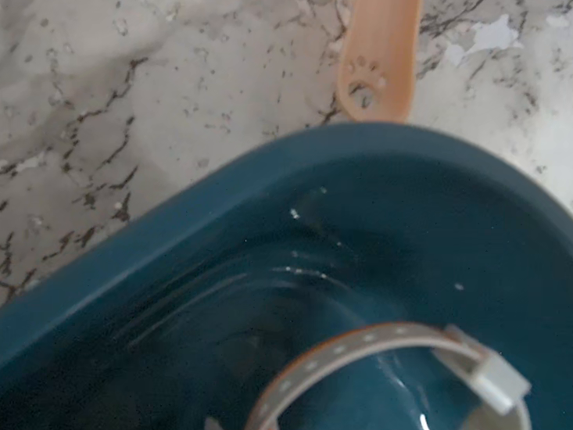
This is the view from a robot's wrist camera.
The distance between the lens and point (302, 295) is 0.138 metres.
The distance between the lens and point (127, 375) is 0.122 metres.
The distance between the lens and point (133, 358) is 0.123 metres.
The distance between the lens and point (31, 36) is 0.133 metres.
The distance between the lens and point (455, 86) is 0.180 metres.
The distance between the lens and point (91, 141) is 0.134 metres.
